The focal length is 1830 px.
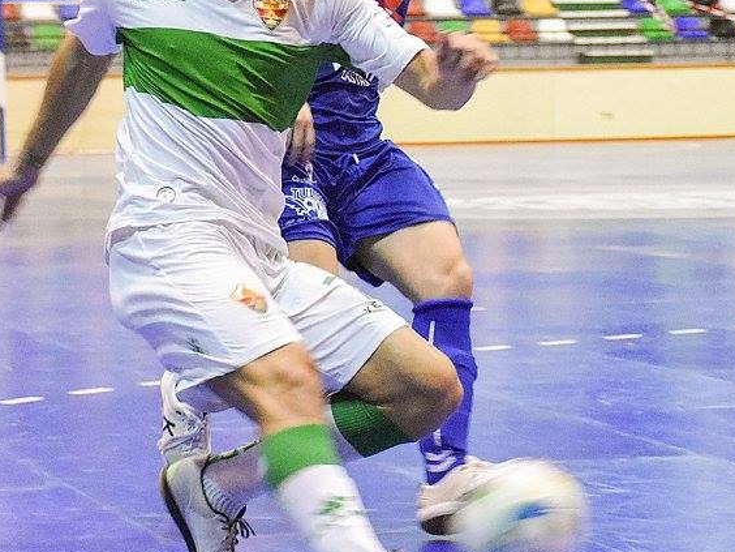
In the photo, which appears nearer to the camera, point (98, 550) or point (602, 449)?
point (98, 550)

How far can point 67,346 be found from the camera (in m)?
8.48

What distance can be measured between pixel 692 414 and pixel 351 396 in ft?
8.54

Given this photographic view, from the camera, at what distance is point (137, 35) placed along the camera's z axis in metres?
4.15

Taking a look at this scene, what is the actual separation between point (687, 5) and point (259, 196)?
1073 inches

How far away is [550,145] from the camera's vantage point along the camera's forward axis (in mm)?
28015

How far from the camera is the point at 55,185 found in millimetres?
20018

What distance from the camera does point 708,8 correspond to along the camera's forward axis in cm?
3028

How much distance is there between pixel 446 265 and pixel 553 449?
1.09 m

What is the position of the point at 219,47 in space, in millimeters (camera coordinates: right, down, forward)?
(-332, -512, 4100)

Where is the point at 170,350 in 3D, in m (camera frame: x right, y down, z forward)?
(-0.43, 0.16, 4.00)

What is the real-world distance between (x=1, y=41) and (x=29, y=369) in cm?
1891

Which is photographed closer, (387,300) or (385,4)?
(385,4)

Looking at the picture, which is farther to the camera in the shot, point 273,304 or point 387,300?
point 387,300

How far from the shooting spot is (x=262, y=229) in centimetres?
418

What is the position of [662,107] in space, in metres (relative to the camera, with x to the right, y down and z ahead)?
(4.68, -2.67, 29.02)

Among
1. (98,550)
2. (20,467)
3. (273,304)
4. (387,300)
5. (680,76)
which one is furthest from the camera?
(680,76)

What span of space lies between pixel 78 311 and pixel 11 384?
2312mm

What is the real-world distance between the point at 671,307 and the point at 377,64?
554cm

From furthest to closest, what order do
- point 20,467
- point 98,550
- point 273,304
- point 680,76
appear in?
point 680,76, point 20,467, point 98,550, point 273,304

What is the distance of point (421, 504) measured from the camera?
5025 mm

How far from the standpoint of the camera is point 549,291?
10.3 metres

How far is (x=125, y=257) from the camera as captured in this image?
4.09 meters
